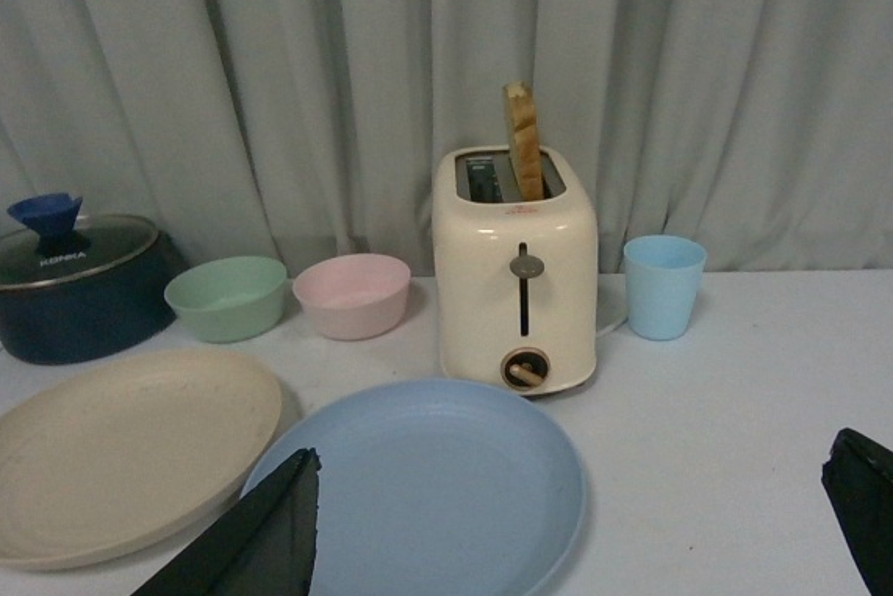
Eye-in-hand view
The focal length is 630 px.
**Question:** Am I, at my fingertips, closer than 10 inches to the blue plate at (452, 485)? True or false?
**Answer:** false

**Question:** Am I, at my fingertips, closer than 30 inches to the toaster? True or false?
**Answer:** true

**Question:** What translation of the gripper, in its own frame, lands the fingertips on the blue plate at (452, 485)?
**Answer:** 1.6 inches left, then 10.0 inches down, then 9.6 inches forward

